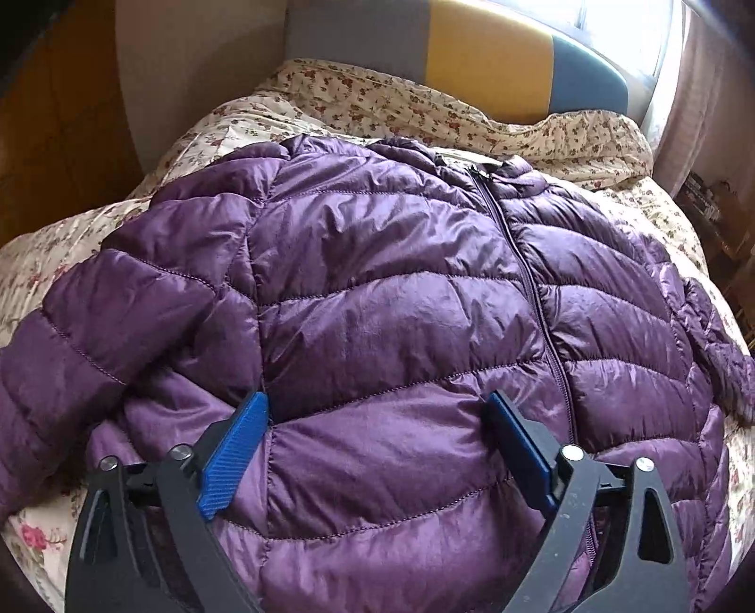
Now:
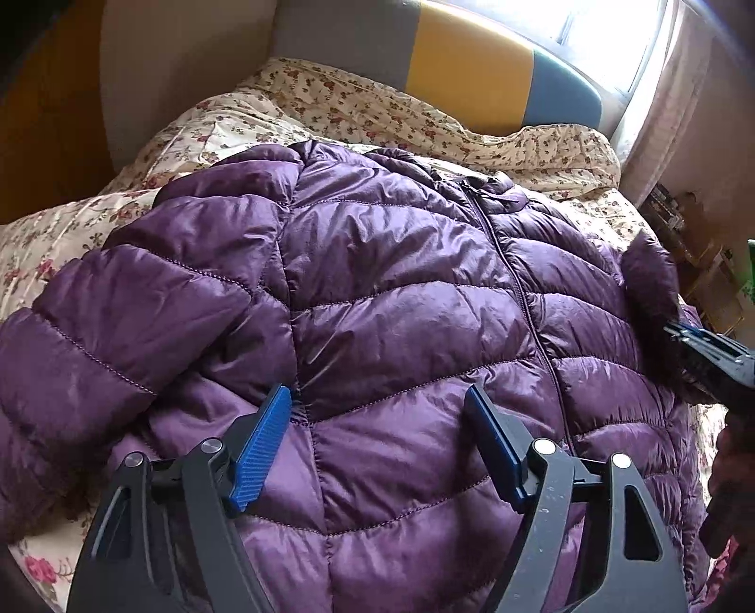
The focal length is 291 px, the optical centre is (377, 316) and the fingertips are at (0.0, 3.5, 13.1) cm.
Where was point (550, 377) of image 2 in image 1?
[559, 384]
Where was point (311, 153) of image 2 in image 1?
[299, 147]
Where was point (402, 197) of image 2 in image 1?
[393, 184]
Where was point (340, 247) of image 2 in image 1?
[314, 238]
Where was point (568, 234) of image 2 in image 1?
[591, 219]
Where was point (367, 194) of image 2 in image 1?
[353, 183]
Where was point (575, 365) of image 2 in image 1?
[592, 369]
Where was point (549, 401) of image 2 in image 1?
[556, 414]
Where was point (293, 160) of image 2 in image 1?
[280, 156]
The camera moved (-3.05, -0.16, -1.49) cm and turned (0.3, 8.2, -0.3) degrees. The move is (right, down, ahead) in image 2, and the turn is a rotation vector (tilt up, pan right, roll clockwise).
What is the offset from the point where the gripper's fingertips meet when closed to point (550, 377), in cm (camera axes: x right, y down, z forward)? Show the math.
Match in image 1: (559, 384)
Lens distortion: large, but it mostly cancels out here
Without the rotation = (559, 384) rotated by (-0.3, -8.2, 0.3) degrees = (505, 381)
Parallax in x = 505 - 550 = -45 px
Pixels from centre = 505 - 377 = 128 px
Depth = (focal length * move right - pixels from centre * move ahead) / parallax = (291 * (-3.05) - 128 * (-1.49)) / (-45) = (-887.55 - (-190.72)) / (-45) = -696.83 / (-45) = 15.5 cm
Right of the camera ~ 10.7 cm
Down from the camera ~ 3.8 cm
From the fingertips = (right, down, depth) - fingertips = (10.7, 3.8, 15.5) - (0.0, 3.5, 13.1) = (10.7, 0.3, 2.4) cm
Would the fingertips close on that exact spot? no
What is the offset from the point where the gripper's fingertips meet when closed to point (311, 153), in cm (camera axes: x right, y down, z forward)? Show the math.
Match in image 1: (299, 147)
Lens distortion: too large to triangulate
Depth ~ 17.6 cm
Right of the camera ~ -4.6 cm
Down from the camera ~ -11.3 cm
From the fingertips = (right, down, depth) - fingertips = (-4.6, -11.3, 17.6) - (0.0, 3.5, 13.1) = (-4.6, -14.8, 4.5) cm
Would the fingertips close on that exact spot? no
